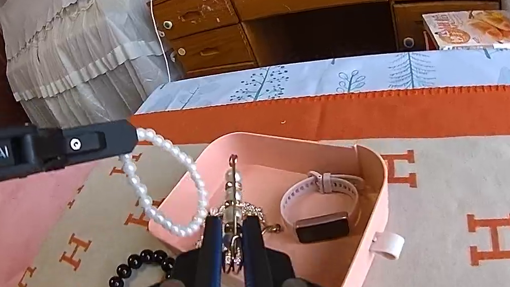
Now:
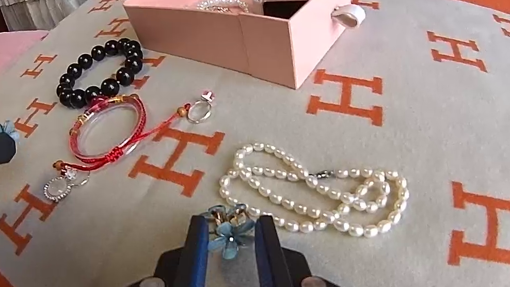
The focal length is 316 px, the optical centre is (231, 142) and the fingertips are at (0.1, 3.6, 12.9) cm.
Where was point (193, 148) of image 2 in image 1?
out of view
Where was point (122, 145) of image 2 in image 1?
out of view
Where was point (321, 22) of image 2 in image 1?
[362, 259]
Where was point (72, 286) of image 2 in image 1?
out of view
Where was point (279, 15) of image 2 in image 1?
[315, 241]
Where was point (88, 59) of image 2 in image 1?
[127, 270]
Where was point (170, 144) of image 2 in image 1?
out of view
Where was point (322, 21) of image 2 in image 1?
[362, 258]
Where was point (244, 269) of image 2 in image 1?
out of view
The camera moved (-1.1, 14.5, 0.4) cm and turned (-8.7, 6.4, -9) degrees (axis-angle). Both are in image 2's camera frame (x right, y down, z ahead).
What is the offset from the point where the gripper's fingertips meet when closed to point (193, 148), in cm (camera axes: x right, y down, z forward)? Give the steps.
Same point in image 1: out of view, so can't triangulate
Estimated depth ≈ 18.3 cm
Right of the camera = (x − centre x) × depth / focal length = (193 − 231) × 18.3 / 316 = -2.2 cm
Down from the camera = (y − centre y) × depth / focal length = (148 − 142) × 18.3 / 316 = 0.3 cm
Offset = (right, down, depth) − fingertips = (-2.2, 0.3, 18.3) − (0.1, 3.6, 12.9) = (-2.3, -3.3, 5.4) cm
If I closed now, would that point be between the fingertips? no
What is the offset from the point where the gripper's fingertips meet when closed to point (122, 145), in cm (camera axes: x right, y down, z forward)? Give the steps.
Same point in image 1: out of view, so can't triangulate
Estimated depth ≈ 18.7 cm
Right of the camera ≈ -6.7 cm
Down from the camera ≈ 0.2 cm
Offset = (right, down, depth) − fingertips = (-6.7, 0.2, 18.7) − (0.1, 3.6, 12.9) = (-6.8, -3.4, 5.8) cm
If I closed now, would that point be between the fingertips? no
